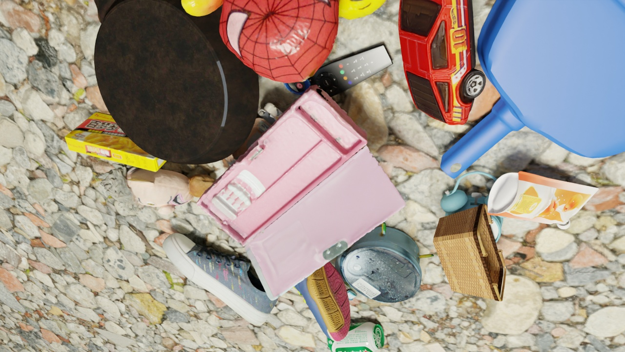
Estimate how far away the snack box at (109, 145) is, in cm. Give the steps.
Edges: (66, 135), (166, 161)
Physical size ≈ 15.6 cm
Apparent size = √((166 - 66)² + (161 - 135)²) = 103 px
Focal length ≈ 450 px
Distance from the camera = focal length · physical size / apparent size = 450 · 15.6 / 103 = 68.2 cm
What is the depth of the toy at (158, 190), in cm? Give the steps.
Edges: (116, 187), (202, 194)
Physical size ≈ 13.6 cm
Apparent size = √((202 - 116)² + (194 - 187)²) = 86 px
Distance from the camera = focal length · physical size / apparent size = 450 · 13.6 / 86 = 71.2 cm
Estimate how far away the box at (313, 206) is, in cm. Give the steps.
Edges: (227, 233), (365, 134)
Physical size ≈ 21.0 cm
Apparent size = √((365 - 227)² + (233 - 134)²) = 170 px
Distance from the camera = focal length · physical size / apparent size = 450 · 21.0 / 170 = 55.6 cm
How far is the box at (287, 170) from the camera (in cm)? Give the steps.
Edges: (217, 218), (343, 112)
Physical size ≈ 22.3 cm
Apparent size = √((343 - 217)² + (218 - 112)²) = 165 px
Distance from the camera = focal length · physical size / apparent size = 450 · 22.3 / 165 = 60.8 cm
